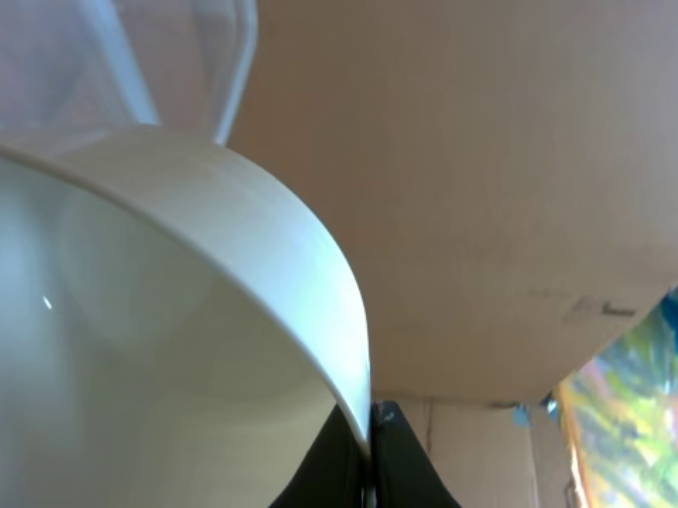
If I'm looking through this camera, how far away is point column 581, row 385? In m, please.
1.394
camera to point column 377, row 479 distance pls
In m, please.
0.067
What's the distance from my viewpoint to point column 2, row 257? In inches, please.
4.6
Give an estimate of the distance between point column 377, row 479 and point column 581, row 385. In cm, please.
157.7
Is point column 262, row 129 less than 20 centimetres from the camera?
no
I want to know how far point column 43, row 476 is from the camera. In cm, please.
12.3
